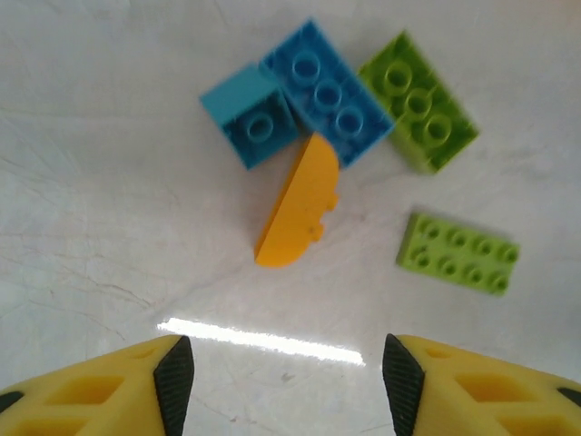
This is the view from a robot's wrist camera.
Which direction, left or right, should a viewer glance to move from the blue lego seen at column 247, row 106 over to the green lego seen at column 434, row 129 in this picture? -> Right.
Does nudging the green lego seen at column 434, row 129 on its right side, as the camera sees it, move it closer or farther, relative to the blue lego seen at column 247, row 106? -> Closer.
